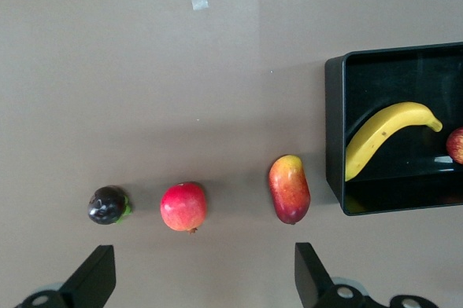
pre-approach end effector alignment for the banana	Right 10.3 inches, up 1.3 inches
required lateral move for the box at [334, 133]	Right
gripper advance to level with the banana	13.0 inches
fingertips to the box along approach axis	12.6 inches
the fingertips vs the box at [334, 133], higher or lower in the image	Lower
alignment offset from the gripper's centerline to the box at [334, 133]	Right 7.1 inches, up 1.5 inches
